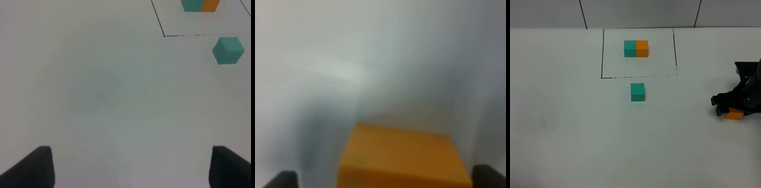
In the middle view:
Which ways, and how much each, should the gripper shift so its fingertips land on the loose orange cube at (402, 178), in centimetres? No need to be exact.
Right 1 cm; up 2 cm; back 2 cm
